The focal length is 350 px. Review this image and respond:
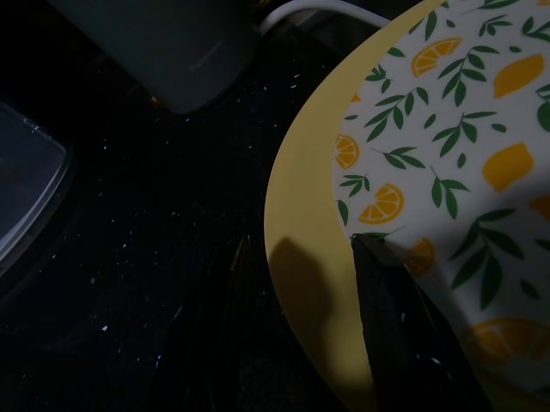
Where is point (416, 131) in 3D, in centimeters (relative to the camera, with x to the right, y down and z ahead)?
(5.1, -2.7, 12.6)

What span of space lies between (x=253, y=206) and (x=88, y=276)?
0.427 ft

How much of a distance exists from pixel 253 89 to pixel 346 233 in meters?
0.176

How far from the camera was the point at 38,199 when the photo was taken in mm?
332

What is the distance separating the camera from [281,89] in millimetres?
238

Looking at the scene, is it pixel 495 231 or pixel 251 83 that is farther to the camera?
pixel 251 83

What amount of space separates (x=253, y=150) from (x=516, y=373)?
0.548 feet

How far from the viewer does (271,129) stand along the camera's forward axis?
21.6 cm

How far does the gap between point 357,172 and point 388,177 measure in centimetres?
1.3

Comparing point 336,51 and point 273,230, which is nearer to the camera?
point 273,230

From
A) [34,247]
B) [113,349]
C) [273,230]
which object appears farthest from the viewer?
[34,247]

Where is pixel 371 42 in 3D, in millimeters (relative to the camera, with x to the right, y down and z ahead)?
(42, -74, 155)

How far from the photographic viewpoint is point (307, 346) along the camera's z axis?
0.357 feet

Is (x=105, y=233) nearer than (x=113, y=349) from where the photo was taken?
No

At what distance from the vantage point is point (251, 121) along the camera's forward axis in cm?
23.5

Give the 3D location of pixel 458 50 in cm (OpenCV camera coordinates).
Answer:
(6.9, -6.0, 13.1)

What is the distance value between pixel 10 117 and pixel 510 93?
39.5 centimetres

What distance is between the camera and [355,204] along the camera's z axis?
0.409 ft

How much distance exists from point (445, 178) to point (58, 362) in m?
0.215

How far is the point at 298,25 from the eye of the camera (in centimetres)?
29.4

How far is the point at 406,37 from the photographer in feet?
0.485

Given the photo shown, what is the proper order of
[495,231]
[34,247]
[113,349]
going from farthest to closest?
[34,247] > [113,349] > [495,231]

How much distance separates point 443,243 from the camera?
10.3cm
